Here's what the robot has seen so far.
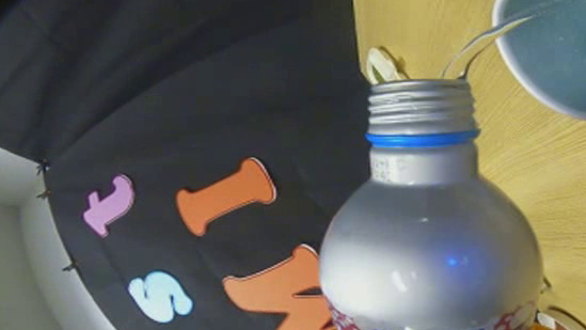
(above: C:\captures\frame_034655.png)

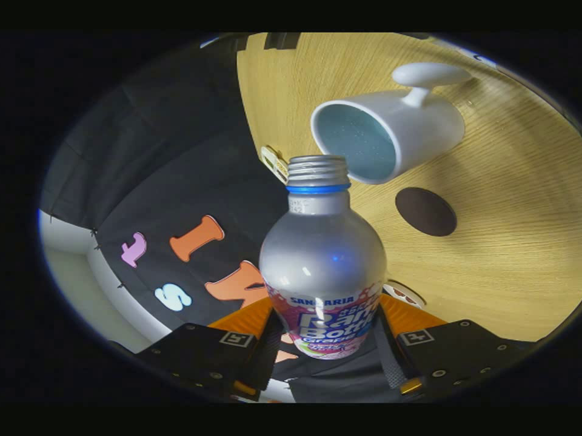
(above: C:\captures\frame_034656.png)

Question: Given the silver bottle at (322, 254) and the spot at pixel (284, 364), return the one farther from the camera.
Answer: spot at pixel (284, 364)

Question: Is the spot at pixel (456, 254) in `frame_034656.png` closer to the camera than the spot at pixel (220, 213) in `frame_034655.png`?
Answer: yep

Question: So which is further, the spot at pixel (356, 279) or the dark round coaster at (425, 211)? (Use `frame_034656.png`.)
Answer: dark round coaster at (425, 211)

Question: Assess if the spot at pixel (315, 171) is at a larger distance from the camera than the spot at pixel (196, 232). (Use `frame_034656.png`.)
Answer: nope

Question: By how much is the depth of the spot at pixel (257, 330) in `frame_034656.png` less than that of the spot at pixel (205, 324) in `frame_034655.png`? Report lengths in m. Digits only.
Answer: 0.673

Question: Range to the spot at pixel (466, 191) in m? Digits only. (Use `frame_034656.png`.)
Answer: 0.123

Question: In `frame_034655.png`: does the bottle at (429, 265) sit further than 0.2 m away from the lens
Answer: nope

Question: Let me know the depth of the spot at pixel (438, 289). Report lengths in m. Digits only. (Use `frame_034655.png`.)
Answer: 0.069

